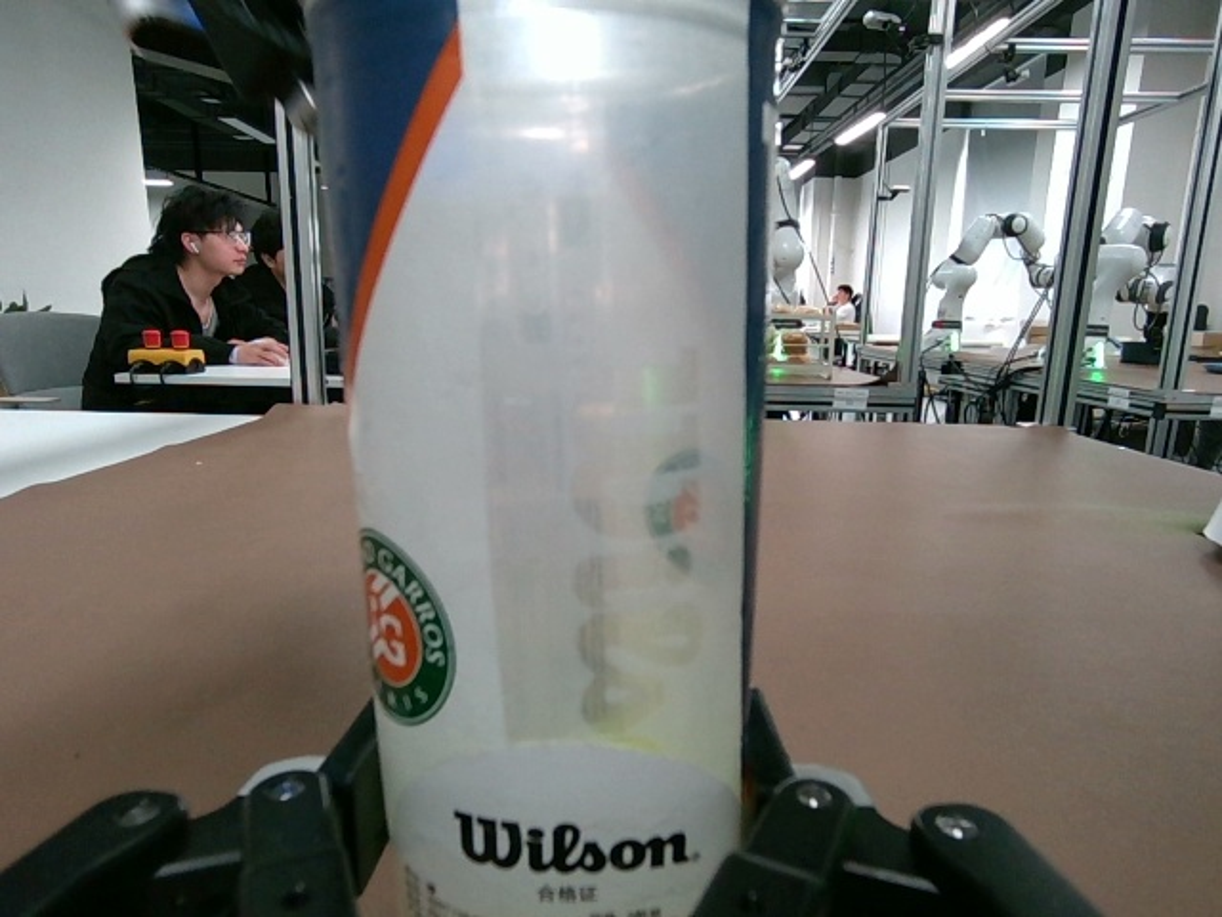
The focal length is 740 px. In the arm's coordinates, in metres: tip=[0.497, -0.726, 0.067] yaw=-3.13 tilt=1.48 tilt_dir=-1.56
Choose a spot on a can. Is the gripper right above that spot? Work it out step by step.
Can: pixel (566, 461)
Spot straight below the gripper: below the image
Gap right in the image ≈ 0.002 m
Gap up in the image ≈ -0.051 m (measured parallel to the ground, though from here the point appears above the landing spot)
Image right, in the arm's axes = (cos(yaw), sin(yaw)) = (cos(-3.13), sin(-3.13)) = (-1.000, -0.012)
Image up, in the arm's axes = (-sin(yaw), cos(yaw)) = (0.012, -1.000)
Move = gap right × image right + gap up × image up = 0.002 × (-1.000, -0.012) + (-0.051) × (0.012, -1.000) = (-0.003, 0.051) m
New position = tip + move = (0.497, -0.726) + (-0.003, 0.051) = (0.494, -0.675) m
Length of the move = √((-0.003)² + 0.051²) = 0.051 m
Lined up (within 0.02 m)? 0.051 ≥ 0.02, so no
